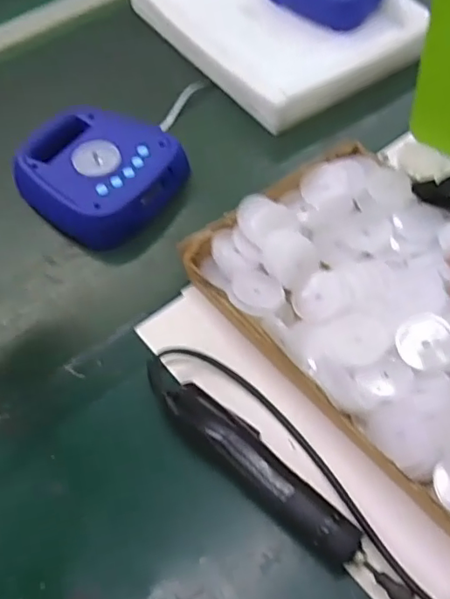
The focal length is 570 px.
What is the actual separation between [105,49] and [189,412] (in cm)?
63.9

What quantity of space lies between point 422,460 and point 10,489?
345 millimetres

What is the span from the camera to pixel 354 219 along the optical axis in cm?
58.4

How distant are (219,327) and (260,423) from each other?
0.109 metres

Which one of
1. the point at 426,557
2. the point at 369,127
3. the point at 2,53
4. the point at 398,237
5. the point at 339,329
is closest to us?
the point at 426,557

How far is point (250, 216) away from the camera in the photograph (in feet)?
1.904

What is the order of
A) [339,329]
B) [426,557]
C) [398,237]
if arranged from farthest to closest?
[398,237]
[339,329]
[426,557]

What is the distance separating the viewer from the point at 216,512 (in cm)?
46.2

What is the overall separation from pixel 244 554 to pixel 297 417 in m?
0.123

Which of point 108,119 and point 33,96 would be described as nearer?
point 108,119

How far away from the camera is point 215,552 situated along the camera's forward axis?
44.5cm

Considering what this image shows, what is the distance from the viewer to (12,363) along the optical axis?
1.851 ft

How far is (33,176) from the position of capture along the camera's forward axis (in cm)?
64.2

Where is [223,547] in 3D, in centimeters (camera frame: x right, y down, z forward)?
(-0.1, 19.8, 44.7)

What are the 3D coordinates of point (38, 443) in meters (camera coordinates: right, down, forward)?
(-0.165, 0.127, 0.510)

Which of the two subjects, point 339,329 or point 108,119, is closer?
point 339,329

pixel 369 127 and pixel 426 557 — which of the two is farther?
pixel 369 127

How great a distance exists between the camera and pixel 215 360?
0.537m

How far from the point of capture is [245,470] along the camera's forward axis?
1.477 ft

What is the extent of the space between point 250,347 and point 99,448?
0.538ft

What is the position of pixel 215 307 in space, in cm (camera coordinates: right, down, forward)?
(-0.9, 0.9, 57.0)

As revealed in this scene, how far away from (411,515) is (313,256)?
10.25 inches

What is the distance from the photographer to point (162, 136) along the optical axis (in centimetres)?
67.0
